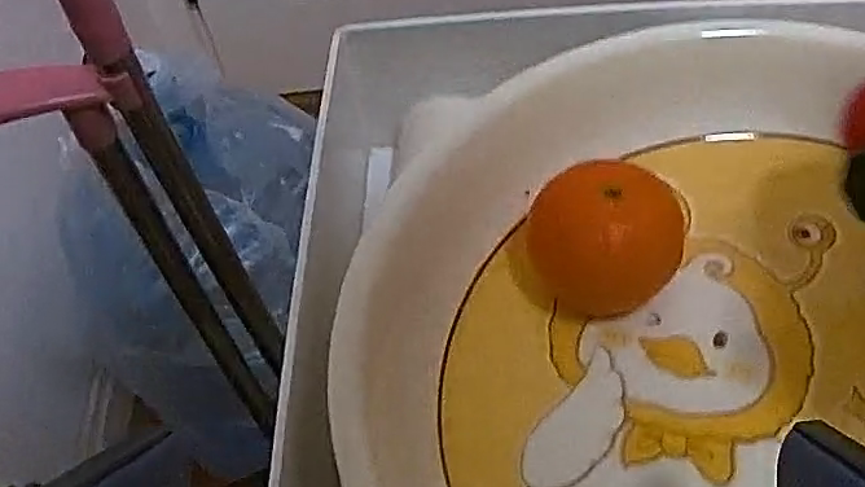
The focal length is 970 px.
Does the orange near [606, 227] measure less than 0.09 m in width? Yep
With respect to the picture, does the white plate near [657, 87] head down or up to reach the orange near [606, 227]? Down
Move the orange near [606, 227], not the camera: which way, horizontally, gets it centred in the image? Left
